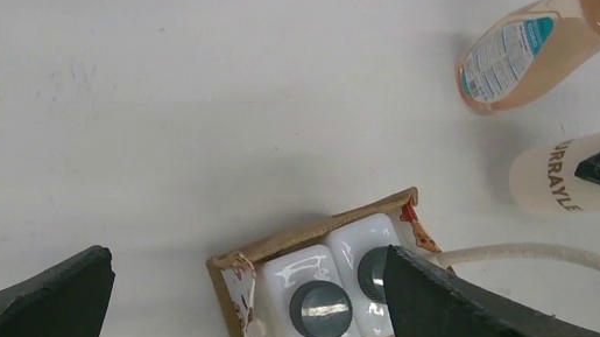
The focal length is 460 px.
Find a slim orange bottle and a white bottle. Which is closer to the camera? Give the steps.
Slim orange bottle: pixel (534, 48), depth ≈ 40.9 cm
White bottle: pixel (303, 306), depth ≈ 26.3 cm
Compare the depths: 26.3 < 40.9
Closer: white bottle
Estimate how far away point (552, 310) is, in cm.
48.5
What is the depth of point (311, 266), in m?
0.284
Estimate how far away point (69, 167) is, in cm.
42.7
